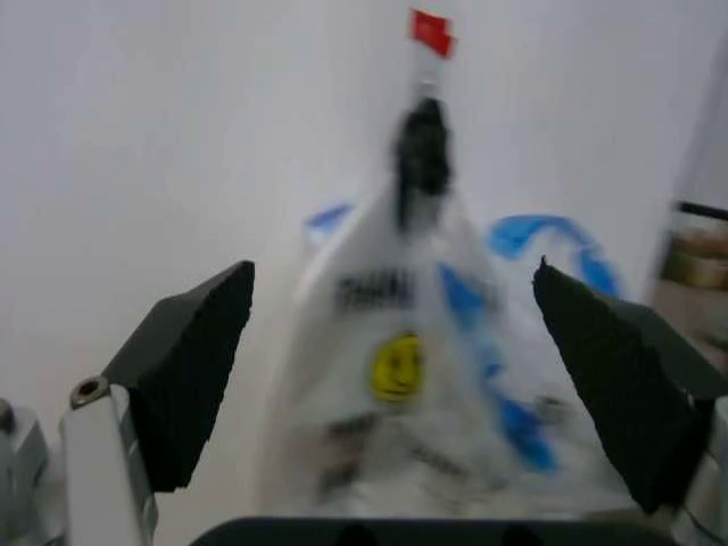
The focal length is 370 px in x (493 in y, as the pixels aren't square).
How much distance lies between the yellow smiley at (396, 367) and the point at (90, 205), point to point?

36.4 cm

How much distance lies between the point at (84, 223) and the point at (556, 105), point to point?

58.3 cm

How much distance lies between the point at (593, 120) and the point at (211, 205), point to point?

53.5 cm

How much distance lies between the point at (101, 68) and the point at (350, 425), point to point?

38.6 cm

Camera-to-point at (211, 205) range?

39.8 cm

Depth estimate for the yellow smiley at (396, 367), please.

48.3 cm

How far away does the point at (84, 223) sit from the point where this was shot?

36.4 cm

